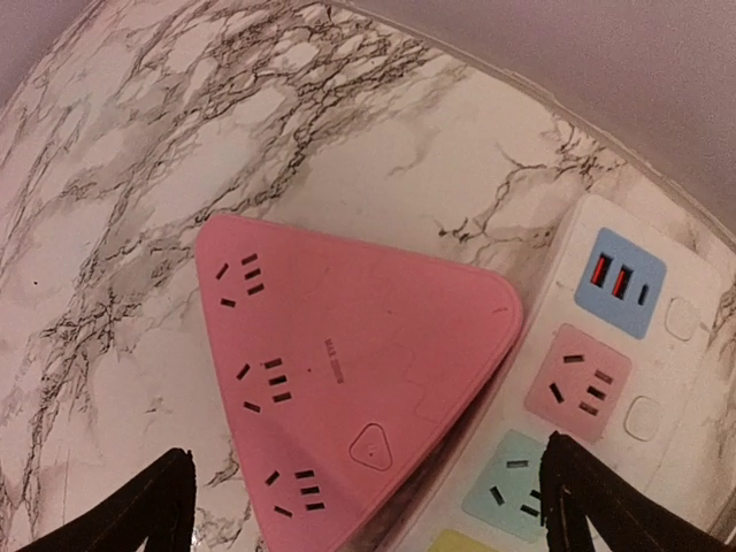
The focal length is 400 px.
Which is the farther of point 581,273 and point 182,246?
point 182,246

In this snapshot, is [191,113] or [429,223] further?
[191,113]

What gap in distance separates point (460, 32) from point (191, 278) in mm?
206

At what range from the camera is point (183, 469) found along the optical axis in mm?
90

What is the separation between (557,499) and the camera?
0.081m

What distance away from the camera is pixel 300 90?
0.213m

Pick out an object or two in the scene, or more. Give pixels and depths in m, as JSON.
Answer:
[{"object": "strip", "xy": [621, 345], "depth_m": 0.123}, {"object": "pink triangular socket block", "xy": [345, 357], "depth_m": 0.131}]

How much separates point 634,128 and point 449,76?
0.105 metres

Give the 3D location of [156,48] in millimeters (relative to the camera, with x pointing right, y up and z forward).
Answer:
(-162, 180, 256)

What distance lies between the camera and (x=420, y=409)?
0.392ft

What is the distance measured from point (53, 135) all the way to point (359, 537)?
371 mm

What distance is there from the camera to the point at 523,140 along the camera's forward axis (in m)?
0.181

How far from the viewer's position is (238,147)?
0.210 m

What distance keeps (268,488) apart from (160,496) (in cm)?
6.4

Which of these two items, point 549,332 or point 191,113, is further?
point 191,113

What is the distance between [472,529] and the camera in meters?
0.116

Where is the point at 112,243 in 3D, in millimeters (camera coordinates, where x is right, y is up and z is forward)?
(-151, 18, 211)

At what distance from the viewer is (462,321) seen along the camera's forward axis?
120 millimetres
